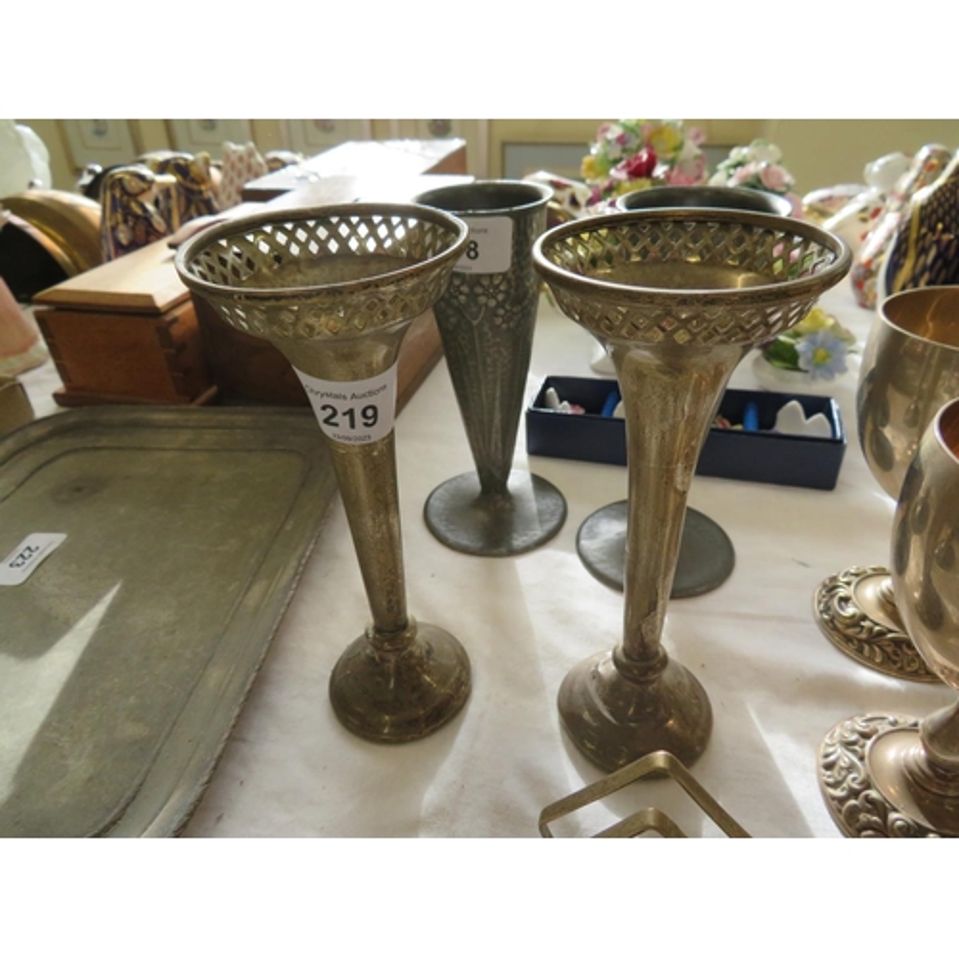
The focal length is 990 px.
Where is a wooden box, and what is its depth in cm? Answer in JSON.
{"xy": [363, 163], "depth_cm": 70.1}
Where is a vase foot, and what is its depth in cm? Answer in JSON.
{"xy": [691, 561], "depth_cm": 45.7}
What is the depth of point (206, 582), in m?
0.441
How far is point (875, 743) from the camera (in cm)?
37.1
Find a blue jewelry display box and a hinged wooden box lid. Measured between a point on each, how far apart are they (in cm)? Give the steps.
Blue jewelry display box: pixel (718, 445), depth ≈ 49.8 cm
Hinged wooden box lid: pixel (123, 284), depth ≈ 55.3 cm
Difference across the image ≈ 33.3 cm
Depth difference = 55.3 - 49.8 = 5.5 cm
Straight-line distance = √(difference across the image² + depth difference²) = √(33.3² + 5.5²) = 33.8 cm
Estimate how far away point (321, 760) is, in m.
0.383
